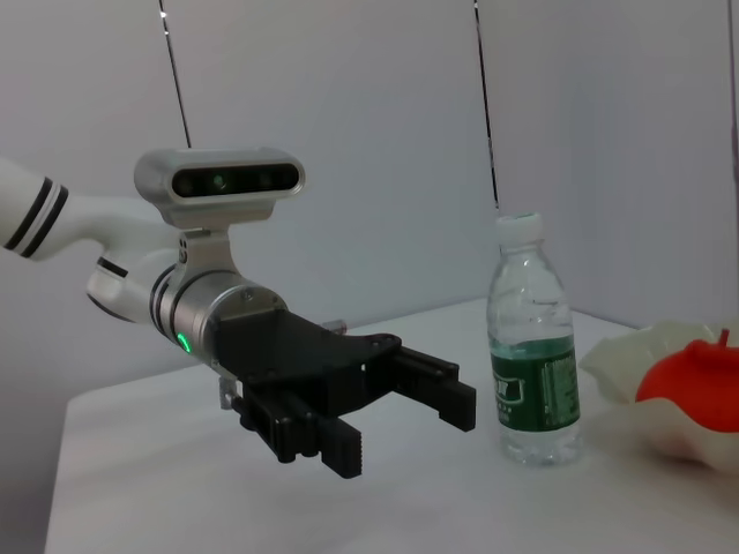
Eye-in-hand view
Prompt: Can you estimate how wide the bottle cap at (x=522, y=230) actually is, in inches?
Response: roughly 1.2 in

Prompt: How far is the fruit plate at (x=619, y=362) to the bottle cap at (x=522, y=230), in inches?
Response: roughly 6.4 in

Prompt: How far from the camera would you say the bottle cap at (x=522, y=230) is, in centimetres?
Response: roughly 47.5 cm

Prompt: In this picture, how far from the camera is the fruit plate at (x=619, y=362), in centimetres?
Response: roughly 56.0 cm

